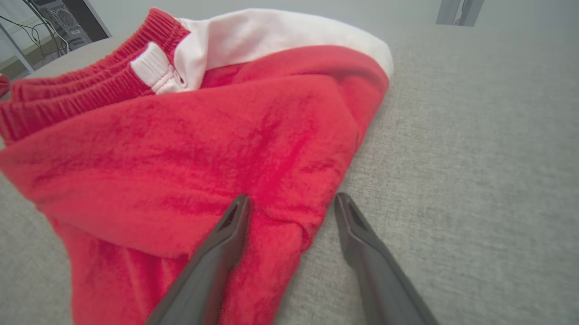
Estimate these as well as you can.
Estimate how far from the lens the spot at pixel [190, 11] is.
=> Around 58.8 centimeters
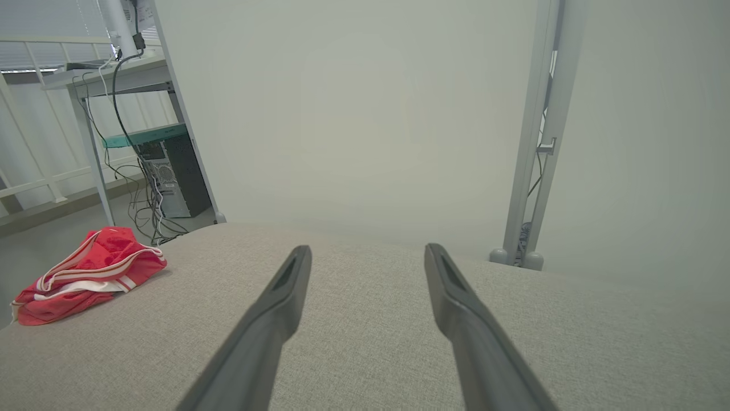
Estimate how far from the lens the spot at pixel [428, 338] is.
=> Around 28.6 centimeters
